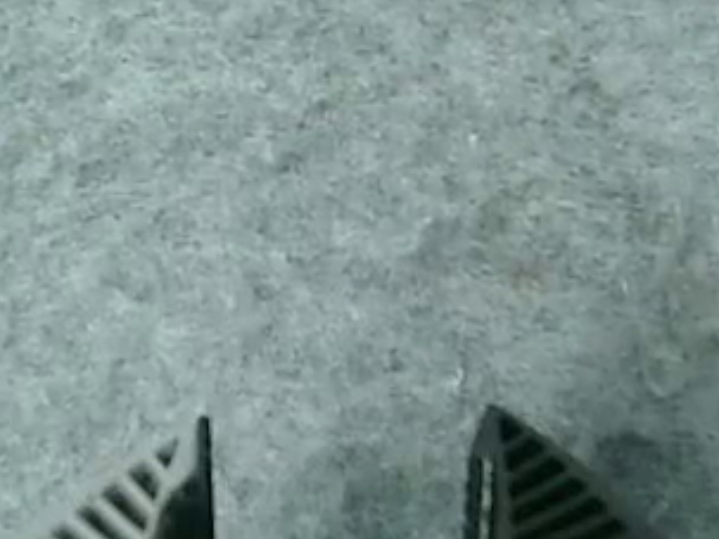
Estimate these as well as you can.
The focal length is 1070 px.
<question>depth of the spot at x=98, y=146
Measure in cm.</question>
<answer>22.5</answer>
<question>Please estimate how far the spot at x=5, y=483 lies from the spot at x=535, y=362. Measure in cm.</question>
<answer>9.8</answer>
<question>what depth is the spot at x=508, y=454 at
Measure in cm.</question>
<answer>12.7</answer>
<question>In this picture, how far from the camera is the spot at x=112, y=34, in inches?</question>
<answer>9.5</answer>
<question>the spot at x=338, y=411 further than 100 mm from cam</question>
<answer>Yes</answer>
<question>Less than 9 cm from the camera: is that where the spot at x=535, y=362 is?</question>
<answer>No</answer>
